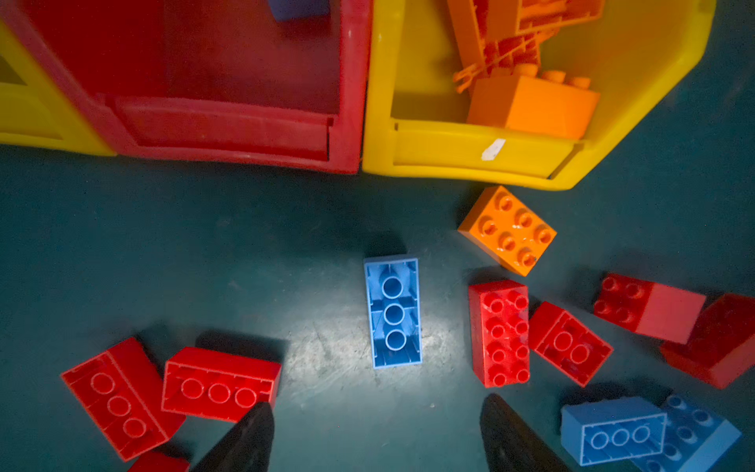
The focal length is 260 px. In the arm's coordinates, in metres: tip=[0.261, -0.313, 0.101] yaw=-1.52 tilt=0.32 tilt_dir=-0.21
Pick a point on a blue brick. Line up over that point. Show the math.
Blue brick: at (393, 313)
Spot straight below the gripper: (358, 309)
Error right in the picture ≈ 0.022 m
Error up in the picture ≈ 0.003 m
Picture right, in the arm's axes = (cos(yaw), sin(yaw)) = (cos(-1.52), sin(-1.52)) = (0.051, -0.999)
Picture up, in the arm's axes = (-sin(yaw), cos(yaw)) = (0.999, 0.051)
Move = error right · picture right + error up · picture up = 0.022 · (0.051, -0.999) + 0.003 · (0.999, 0.051) = (0.004, -0.022) m
Target = tip + move = (0.261, -0.313) + (0.004, -0.022) = (0.265, -0.335) m
Distance to move = √(0.004² + (-0.022)²) = 0.022 m
Lined up before moving (within 0.02 m)? 0.022 ≥ 0.02, so no
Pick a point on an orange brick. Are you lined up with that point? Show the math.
Orange brick: at (506, 228)
Spot straight below the gripper: (358, 309)
Error right in the picture ≈ 0.093 m
Error up in the picture ≈ 0.054 m
Picture right, in the arm's axes = (cos(yaw), sin(yaw)) = (cos(-1.52), sin(-1.52)) = (0.051, -0.999)
Picture up, in the arm's axes = (-sin(yaw), cos(yaw)) = (0.999, 0.051)
Move = error right · picture right + error up · picture up = 0.093 · (0.051, -0.999) + 0.054 · (0.999, 0.051) = (0.059, -0.090) m
Target = tip + move = (0.261, -0.313) + (0.059, -0.090) = (0.320, -0.403) m
Distance to move = √(0.059² + (-0.090)²) = 0.108 m
Lined up (within 0.02 m)? 0.108 ≥ 0.02, so no
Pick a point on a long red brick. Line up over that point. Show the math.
Long red brick: at (500, 332)
Spot straight below the gripper: (358, 309)
Error right in the picture ≈ 0.093 m
Error up in the picture ≈ -0.010 m
Picture right, in the arm's axes = (cos(yaw), sin(yaw)) = (cos(-1.52), sin(-1.52)) = (0.051, -0.999)
Picture up, in the arm's axes = (-sin(yaw), cos(yaw)) = (0.999, 0.051)
Move = error right · picture right + error up · picture up = 0.093 · (0.051, -0.999) + (-0.010) · (0.999, 0.051) = (-0.005, -0.093) m
Target = tip + move = (0.261, -0.313) + (-0.005, -0.093) = (0.256, -0.406) m
Distance to move = √((-0.005)² + (-0.093)²) = 0.093 m
Lined up before moving (within 0.02 m)? 0.093 ≥ 0.02, so no
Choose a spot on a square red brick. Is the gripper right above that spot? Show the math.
Square red brick: at (569, 343)
Spot straight below the gripper: (358, 309)
Error right in the picture ≈ 0.142 m
Error up in the picture ≈ -0.018 m
Picture right, in the arm's axes = (cos(yaw), sin(yaw)) = (cos(-1.52), sin(-1.52)) = (0.051, -0.999)
Picture up, in the arm's axes = (-sin(yaw), cos(yaw)) = (0.999, 0.051)
Move = error right · picture right + error up · picture up = 0.142 · (0.051, -0.999) + (-0.018) · (0.999, 0.051) = (-0.011, -0.143) m
Target = tip + move = (0.261, -0.313) + (-0.011, -0.143) = (0.250, -0.456) m
Distance to move = √((-0.011)² + (-0.143)²) = 0.143 m
Lined up (within 0.02 m)? 0.143 ≥ 0.02, so no
